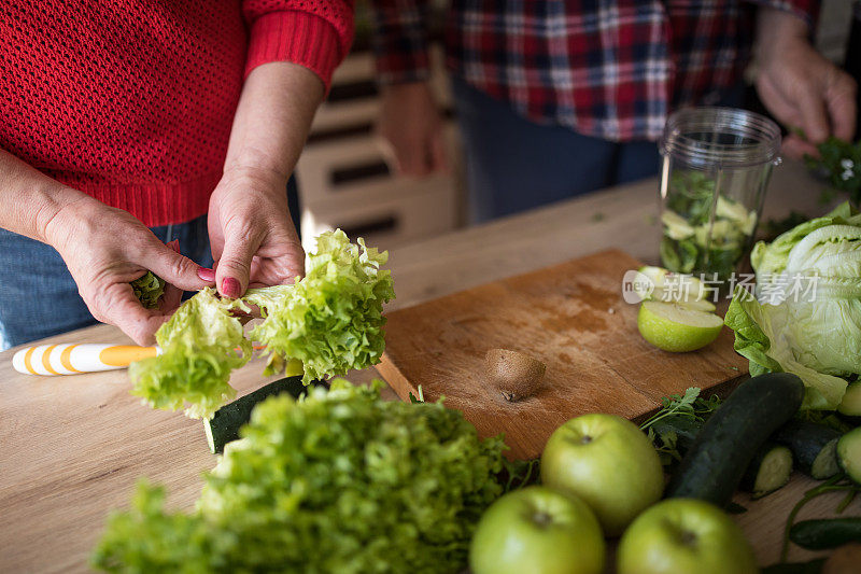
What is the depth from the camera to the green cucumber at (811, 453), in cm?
71.2
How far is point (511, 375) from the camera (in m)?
0.783
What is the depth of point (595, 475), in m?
0.660
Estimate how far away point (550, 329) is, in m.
0.854
